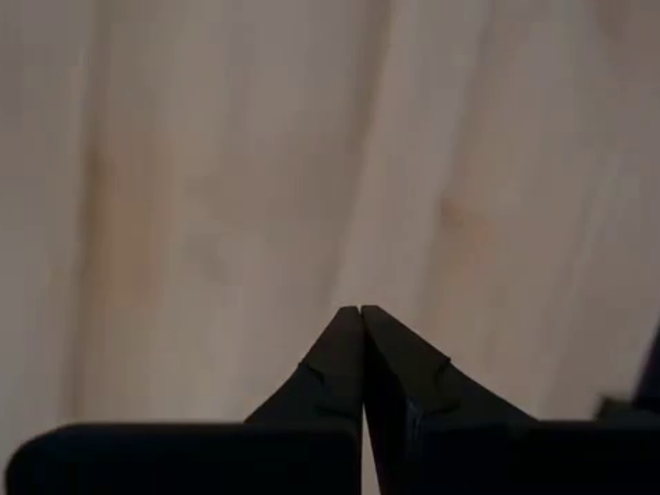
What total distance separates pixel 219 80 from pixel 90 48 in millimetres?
63

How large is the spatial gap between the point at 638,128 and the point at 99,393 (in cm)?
33.2

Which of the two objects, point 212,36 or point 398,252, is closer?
point 212,36

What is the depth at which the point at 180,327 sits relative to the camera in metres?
0.241

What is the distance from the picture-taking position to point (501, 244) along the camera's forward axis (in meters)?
0.252

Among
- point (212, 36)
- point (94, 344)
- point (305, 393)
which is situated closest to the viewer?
point (305, 393)

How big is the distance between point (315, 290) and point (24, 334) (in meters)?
0.160

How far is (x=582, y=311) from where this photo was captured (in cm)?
26.5

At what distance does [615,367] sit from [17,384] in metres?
0.349

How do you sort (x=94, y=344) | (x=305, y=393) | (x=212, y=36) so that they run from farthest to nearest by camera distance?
1. (x=94, y=344)
2. (x=212, y=36)
3. (x=305, y=393)

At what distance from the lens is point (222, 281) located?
238 millimetres

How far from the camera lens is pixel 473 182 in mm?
243

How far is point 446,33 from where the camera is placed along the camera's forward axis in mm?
227

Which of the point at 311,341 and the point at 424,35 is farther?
the point at 311,341

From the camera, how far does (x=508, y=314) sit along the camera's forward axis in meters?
0.260

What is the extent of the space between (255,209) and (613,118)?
19.9 centimetres

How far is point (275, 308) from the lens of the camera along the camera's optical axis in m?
0.245

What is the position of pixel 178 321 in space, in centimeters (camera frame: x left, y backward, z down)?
(8.3, -24.0, 4.0)

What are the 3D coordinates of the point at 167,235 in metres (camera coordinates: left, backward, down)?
(0.086, -0.230, -0.006)

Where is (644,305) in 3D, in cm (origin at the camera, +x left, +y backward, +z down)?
(-18.6, -26.9, 3.5)

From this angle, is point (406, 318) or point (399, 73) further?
point (406, 318)

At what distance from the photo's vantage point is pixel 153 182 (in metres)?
0.225

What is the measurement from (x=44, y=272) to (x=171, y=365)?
8.3 cm
